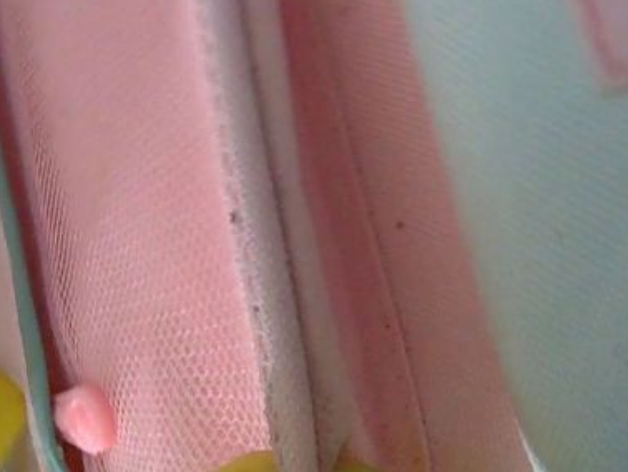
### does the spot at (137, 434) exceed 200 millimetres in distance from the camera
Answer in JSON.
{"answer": false}

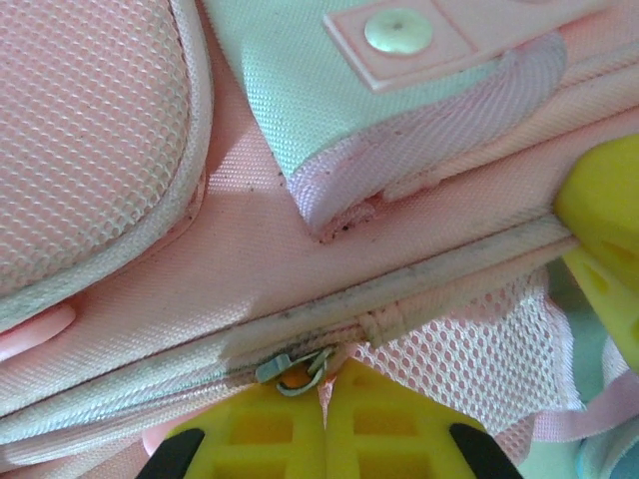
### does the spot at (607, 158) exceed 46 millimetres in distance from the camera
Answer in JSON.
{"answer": true}

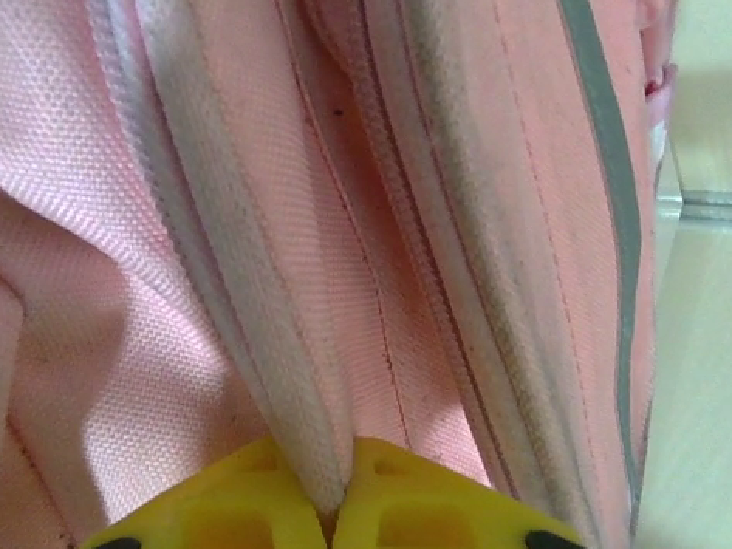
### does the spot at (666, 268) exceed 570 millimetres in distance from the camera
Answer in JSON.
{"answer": true}

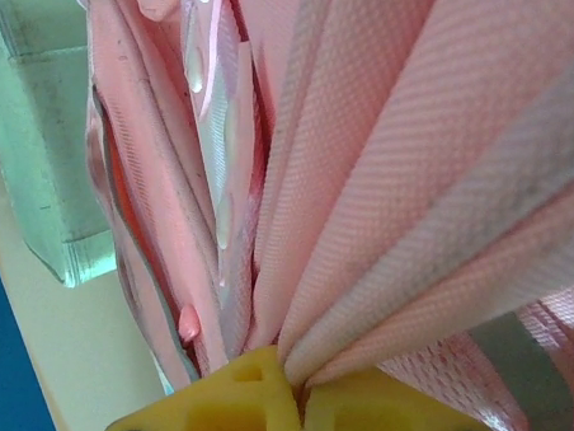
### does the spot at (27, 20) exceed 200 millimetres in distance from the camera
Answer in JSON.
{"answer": true}

